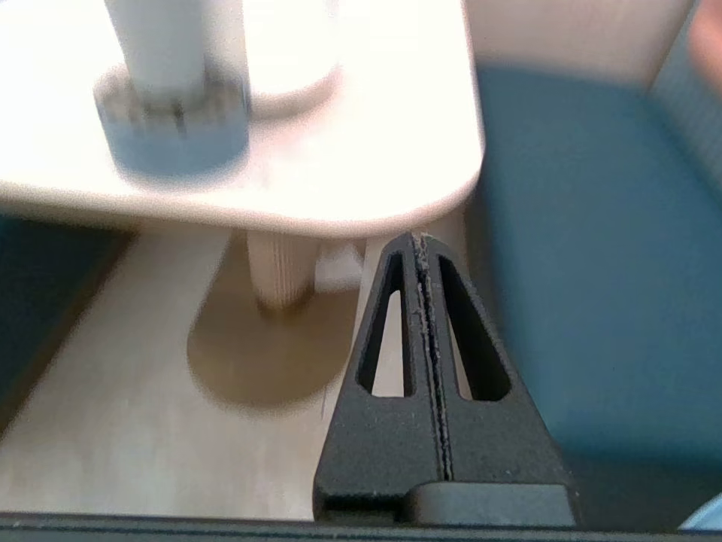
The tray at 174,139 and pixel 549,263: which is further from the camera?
Pixel 549,263 is further away.
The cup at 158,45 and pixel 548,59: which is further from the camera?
Pixel 548,59 is further away.
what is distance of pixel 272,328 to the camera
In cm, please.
That's 117.6 cm.
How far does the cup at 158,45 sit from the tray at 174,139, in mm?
That's roughly 72 mm.
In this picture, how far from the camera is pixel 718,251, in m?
Around 0.835 m.
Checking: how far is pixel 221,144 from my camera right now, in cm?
The depth is 40.5 cm.
